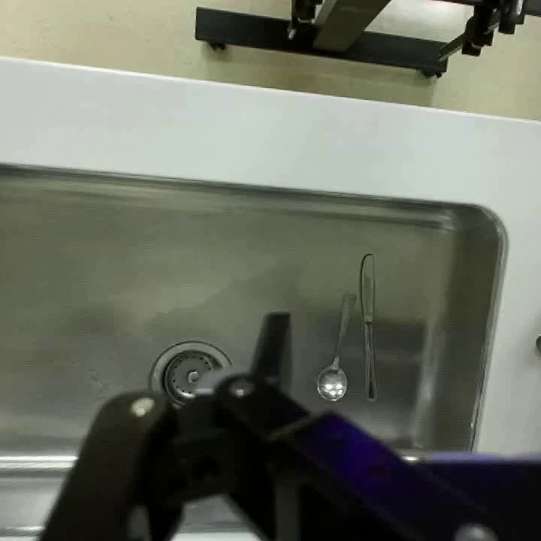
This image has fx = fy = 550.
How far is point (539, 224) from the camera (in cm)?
65.0
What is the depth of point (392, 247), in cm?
76.7
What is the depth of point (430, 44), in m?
1.367
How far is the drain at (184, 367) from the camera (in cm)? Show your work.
True span ≈ 6.2 cm
Edge pixels: (168, 348), (197, 382)
Span in the image = √((197 - 168)² + (382 - 348)²) = 45 px
Distance = focal length · true span / span in the image = 550 · 6.2 / 45 = 75.8 cm
